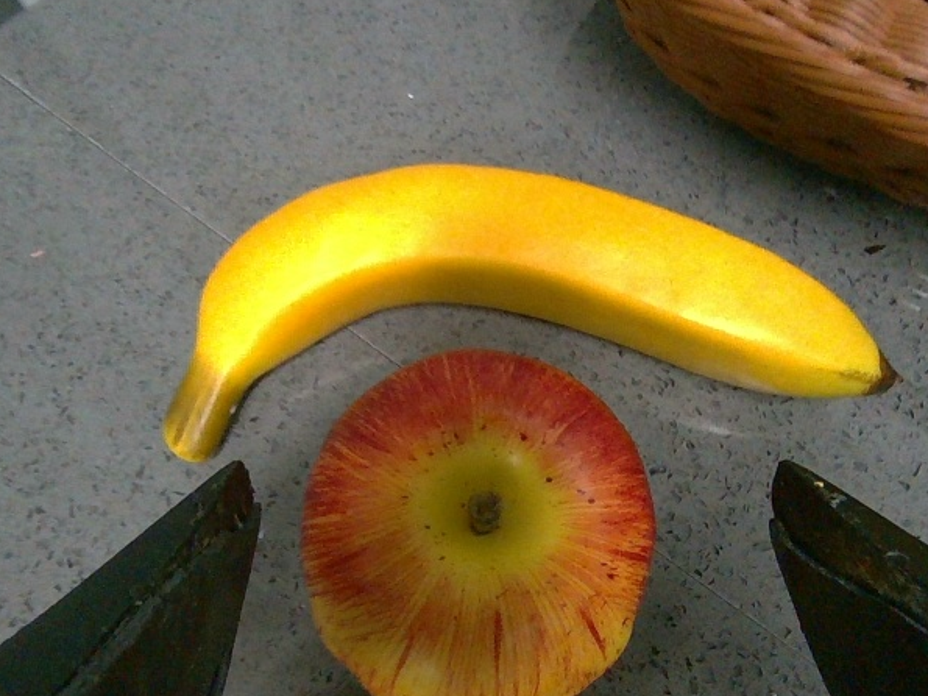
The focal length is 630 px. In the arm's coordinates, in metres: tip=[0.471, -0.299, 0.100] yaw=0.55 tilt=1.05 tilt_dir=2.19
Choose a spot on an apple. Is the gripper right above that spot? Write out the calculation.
Apple: at (479, 526)
Going straight down, the gripper lands at: (499, 486)
Gap right in the picture ≈ -0.003 m
Gap up in the picture ≈ -0.007 m
Picture right, in the arm's axes = (cos(yaw), sin(yaw)) = (cos(0.55), sin(0.55)) = (0.853, 0.523)
Picture up, in the arm's axes = (-sin(yaw), cos(yaw)) = (-0.523, 0.853)
Move = gap right × picture right + gap up × picture up = -0.003 × (0.853, 0.523) + (-0.007) × (-0.523, 0.853) = (0.001, -0.008) m
Goal = tip + move = (0.471, -0.299) + (0.001, -0.008) = (0.472, -0.307) m
Distance to move = √(0.001² + (-0.008)²) = 0.008 m
Lined up (within 0.02 m)? 0.008 < 0.02, so yes
